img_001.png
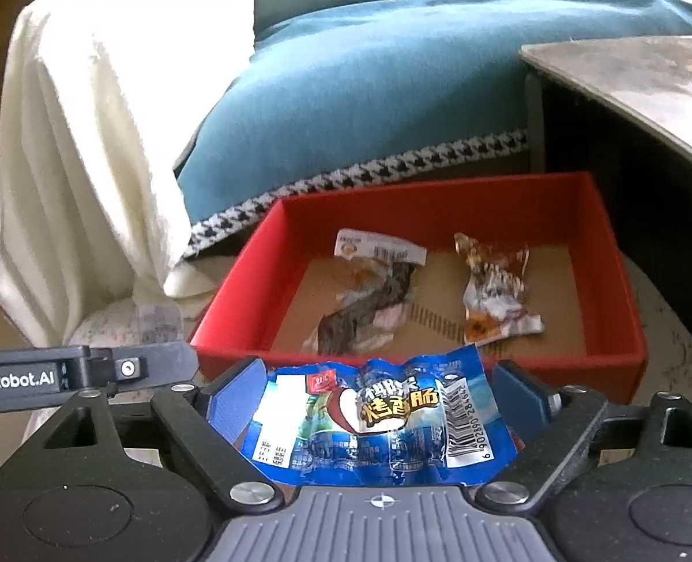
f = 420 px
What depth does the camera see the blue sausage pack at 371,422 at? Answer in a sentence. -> The blue sausage pack at 371,422 sits about 12.2 cm away.
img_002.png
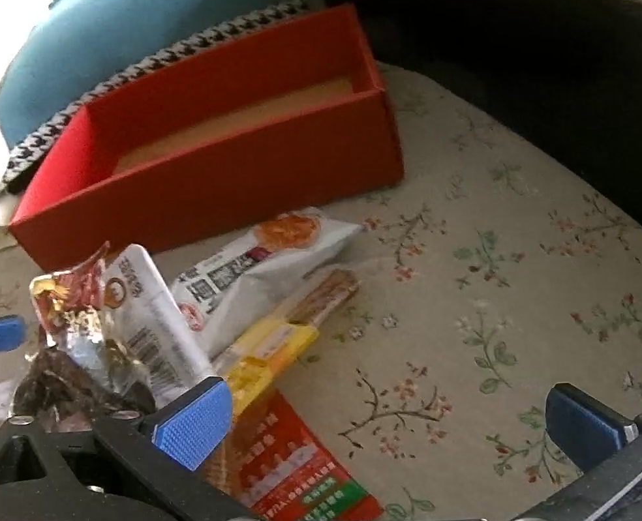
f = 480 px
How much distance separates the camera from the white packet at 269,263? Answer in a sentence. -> It's 26.8 cm away.
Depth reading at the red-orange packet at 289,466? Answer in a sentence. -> Its depth is about 21.1 cm.
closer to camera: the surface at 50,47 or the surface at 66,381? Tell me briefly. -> Looks like the surface at 66,381.
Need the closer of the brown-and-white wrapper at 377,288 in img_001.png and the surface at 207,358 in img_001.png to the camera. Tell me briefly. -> The surface at 207,358 in img_001.png.
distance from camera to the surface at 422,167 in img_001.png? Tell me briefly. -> Maybe 39.9 cm.
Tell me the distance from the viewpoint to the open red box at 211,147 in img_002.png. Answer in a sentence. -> The camera is 28.0 cm from the open red box at 211,147 in img_002.png.
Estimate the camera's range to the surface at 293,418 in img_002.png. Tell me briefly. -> 22.7 cm, roughly.
